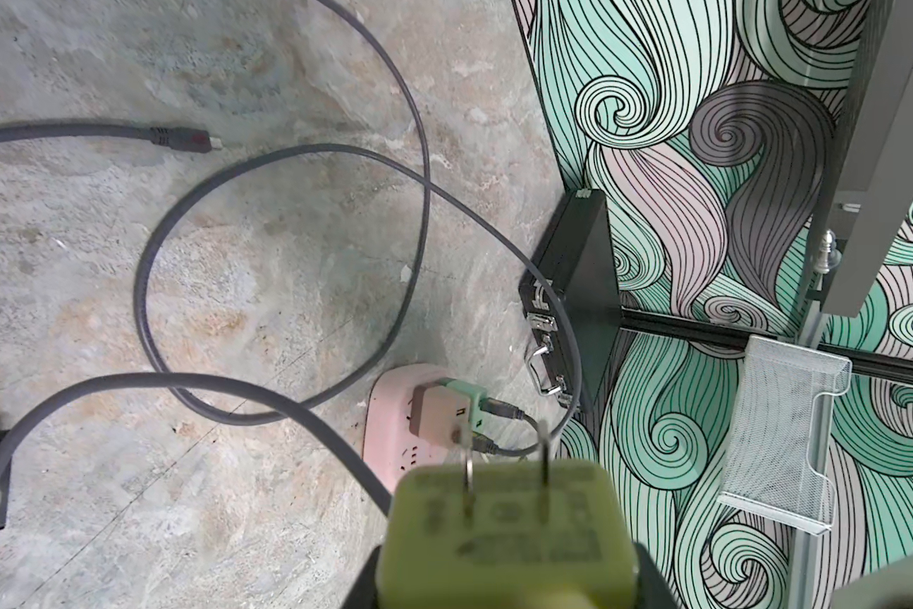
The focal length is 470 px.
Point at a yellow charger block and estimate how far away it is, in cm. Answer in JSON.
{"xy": [506, 586], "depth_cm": 7.3}
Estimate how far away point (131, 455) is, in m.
0.250
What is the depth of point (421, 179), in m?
0.424
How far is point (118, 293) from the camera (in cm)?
23.6
